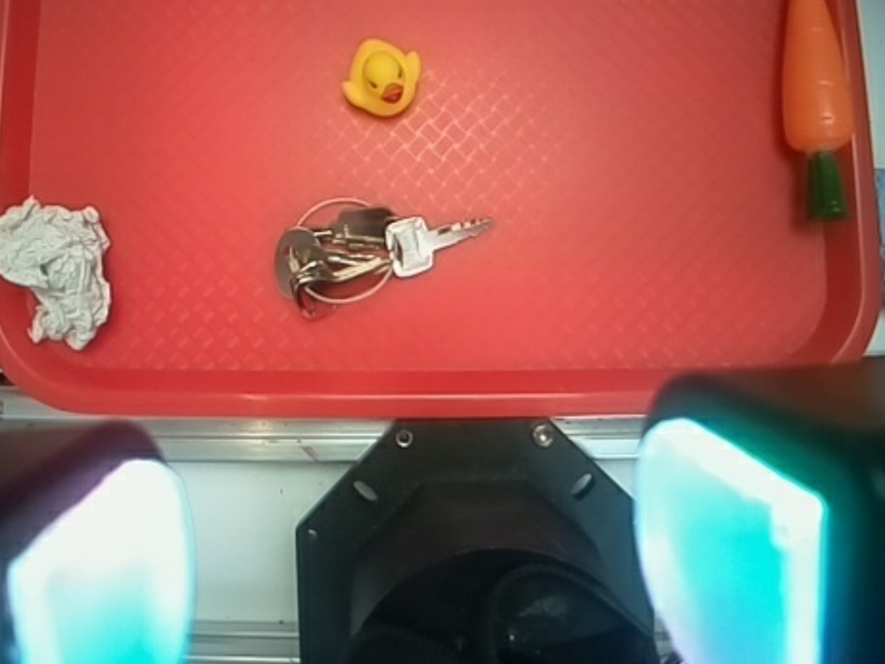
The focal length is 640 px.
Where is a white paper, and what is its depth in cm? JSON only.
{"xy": [52, 269], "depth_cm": 26.3}
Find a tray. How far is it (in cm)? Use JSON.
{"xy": [603, 158], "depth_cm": 29.3}
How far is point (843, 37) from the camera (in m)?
0.28
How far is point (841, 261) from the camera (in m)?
0.28
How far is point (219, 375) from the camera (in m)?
0.28
